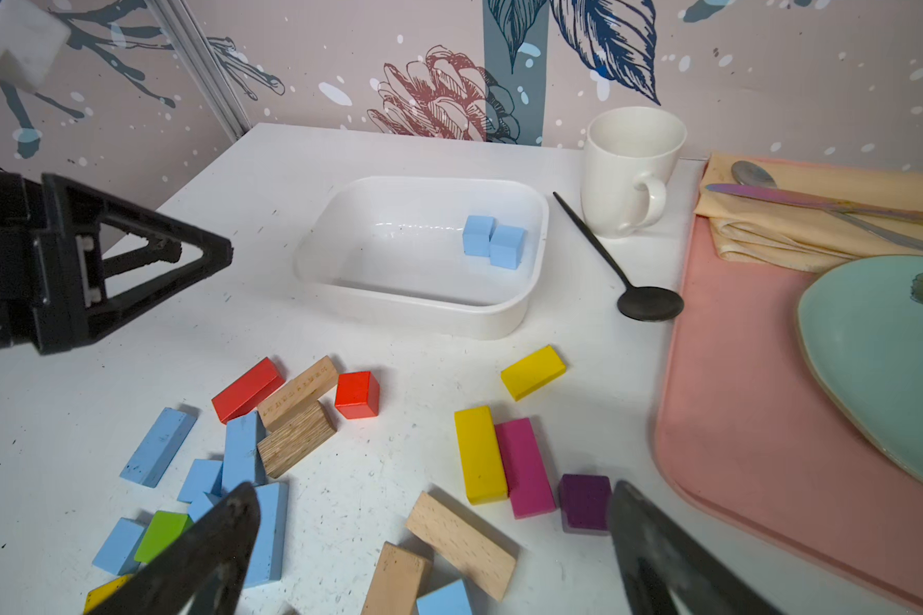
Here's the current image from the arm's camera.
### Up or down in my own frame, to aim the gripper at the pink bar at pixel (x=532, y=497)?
down

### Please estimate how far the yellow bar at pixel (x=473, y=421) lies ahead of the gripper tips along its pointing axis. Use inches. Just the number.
5.4

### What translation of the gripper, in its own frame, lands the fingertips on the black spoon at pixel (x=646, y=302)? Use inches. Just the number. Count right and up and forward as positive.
7.4, -2.1, 8.5

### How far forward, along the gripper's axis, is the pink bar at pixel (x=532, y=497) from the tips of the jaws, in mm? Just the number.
98

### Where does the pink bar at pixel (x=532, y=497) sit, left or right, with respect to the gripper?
right

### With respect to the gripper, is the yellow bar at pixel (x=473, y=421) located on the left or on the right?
right

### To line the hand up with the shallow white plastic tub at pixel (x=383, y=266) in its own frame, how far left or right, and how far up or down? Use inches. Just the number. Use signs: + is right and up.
-2.5, -2.5

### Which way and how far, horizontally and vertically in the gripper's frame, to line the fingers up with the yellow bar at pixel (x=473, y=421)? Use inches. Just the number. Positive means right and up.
1.1, -4.3

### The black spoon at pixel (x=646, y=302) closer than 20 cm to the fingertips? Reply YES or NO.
NO.

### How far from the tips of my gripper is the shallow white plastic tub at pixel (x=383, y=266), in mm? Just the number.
338

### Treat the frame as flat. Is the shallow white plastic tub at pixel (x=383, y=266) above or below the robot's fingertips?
Above.

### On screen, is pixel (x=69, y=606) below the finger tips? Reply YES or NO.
YES.

